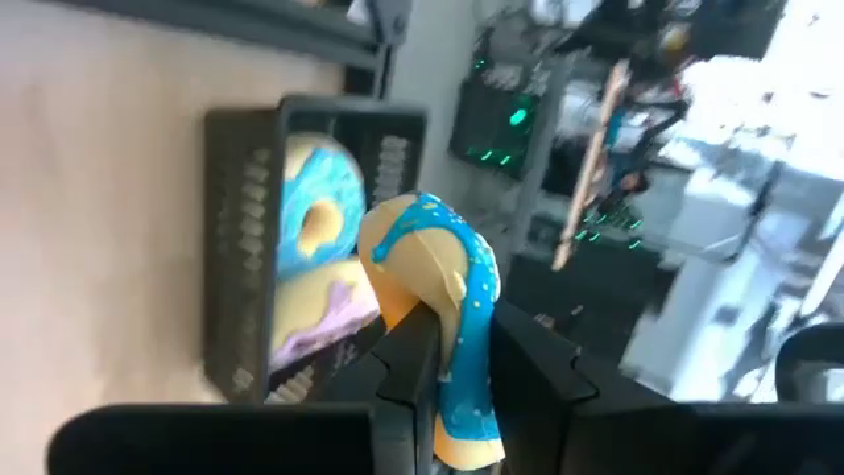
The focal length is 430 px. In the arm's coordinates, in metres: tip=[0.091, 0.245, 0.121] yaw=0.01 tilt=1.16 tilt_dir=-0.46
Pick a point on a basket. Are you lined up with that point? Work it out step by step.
Basket: at (244, 238)
Where the gripper would land if it went straight down: (118, 181)
Offset right in the picture: about 0.016 m
Offset up in the picture: about -0.027 m
Picture right, in the arm's axes = (cos(yaw), sin(yaw)) = (cos(0.01), sin(0.01)) = (1.000, 0.010)
Picture up, in the arm's axes = (-sin(yaw), cos(yaw)) = (-0.010, 1.000)
Move = offset right * picture right + offset up * picture up = 0.016 * (1.000, 0.010) + (-0.027) * (-0.010, 1.000) = (0.016, -0.027) m
Target = tip + move = (0.091, 0.245) + (0.016, -0.027) = (0.107, 0.218) m
Distance to move = sqrt(0.016^2 + (-0.027)^2) = 0.031 m
Lined up (within 0.02 m)? 0.031 >= 0.02, so no
